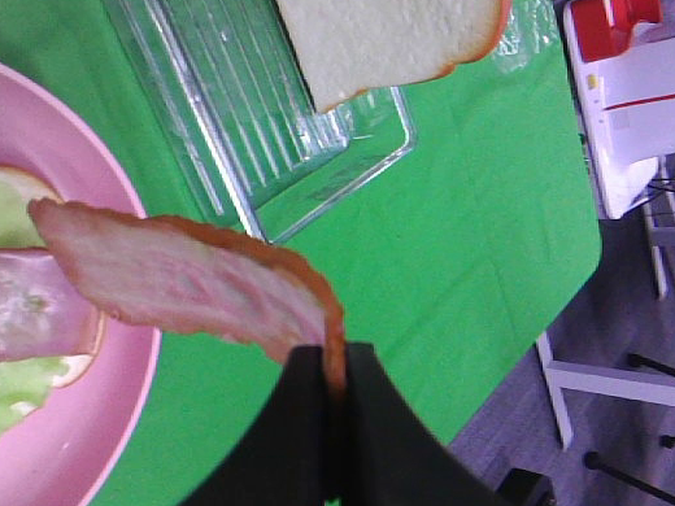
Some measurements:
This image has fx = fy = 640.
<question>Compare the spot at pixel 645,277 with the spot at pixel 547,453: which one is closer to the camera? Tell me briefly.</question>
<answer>The spot at pixel 547,453 is nearer.</answer>
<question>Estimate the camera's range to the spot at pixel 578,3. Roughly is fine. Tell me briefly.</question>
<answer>The camera is 144 cm from the spot at pixel 578,3.</answer>
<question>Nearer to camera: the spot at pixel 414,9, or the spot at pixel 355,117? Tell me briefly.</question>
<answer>Closer: the spot at pixel 414,9</answer>
